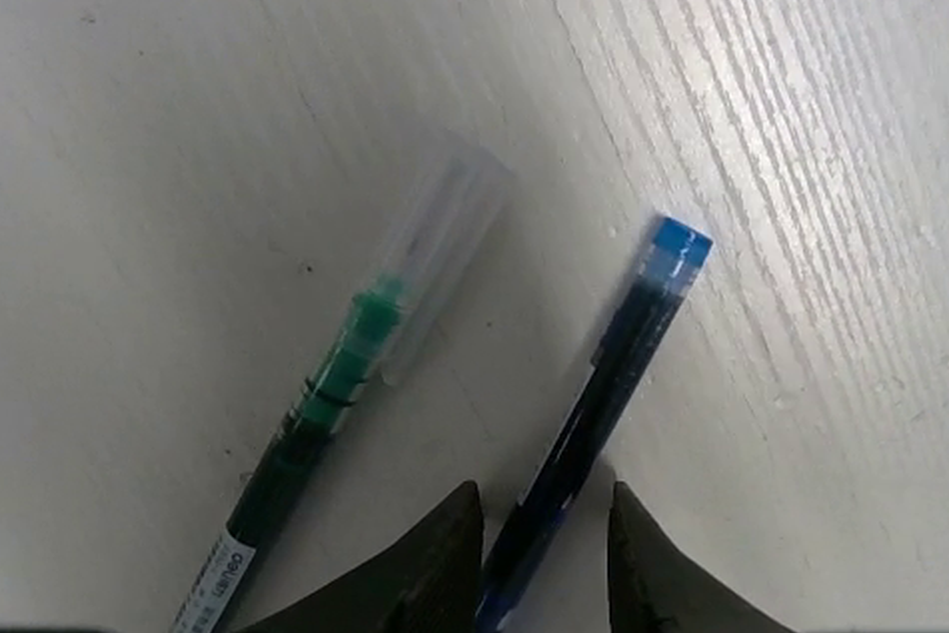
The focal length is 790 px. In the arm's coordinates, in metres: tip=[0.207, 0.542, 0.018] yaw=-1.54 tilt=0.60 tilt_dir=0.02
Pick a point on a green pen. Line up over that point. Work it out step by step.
Green pen: at (336, 402)
Going straight down, the gripper lands at: (542, 500)
Gap right in the image ≈ -0.035 m
Gap up in the image ≈ 0.021 m
Image right, in the arm's axes = (cos(yaw), sin(yaw)) = (cos(-1.54), sin(-1.54)) = (0.031, -1.000)
Image up, in the arm's axes = (-sin(yaw), cos(yaw)) = (1.000, 0.031)
Move = gap right * image right + gap up * image up = -0.035 * (0.031, -1.000) + 0.021 * (1.000, 0.031) = (0.020, 0.036) m
Target = tip + move = (0.207, 0.542) + (0.020, 0.036) = (0.227, 0.578) m
Distance to move = sqrt(0.020^2 + 0.036^2) = 0.041 m
Lined up already (within 0.02 m)? 0.041 >= 0.02, so no
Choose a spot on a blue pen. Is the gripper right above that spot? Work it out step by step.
Blue pen: at (606, 372)
Going straight down, the gripper lands at: (542, 500)
Gap right in the image ≈ 0.011 m
Gap up in the image ≈ 0.027 m
Image right, in the arm's axes = (cos(yaw), sin(yaw)) = (cos(-1.54), sin(-1.54)) = (0.031, -1.000)
Image up, in the arm's axes = (-sin(yaw), cos(yaw)) = (1.000, 0.031)
Move = gap right * image right + gap up * image up = 0.011 * (0.031, -1.000) + 0.027 * (1.000, 0.031) = (0.027, -0.010) m
Target = tip + move = (0.207, 0.542) + (0.027, -0.010) = (0.234, 0.532) m
Distance to move = sqrt(0.027^2 + (-0.010)^2) = 0.029 m
Lined up (within 0.02 m)? 0.029 >= 0.02, so no
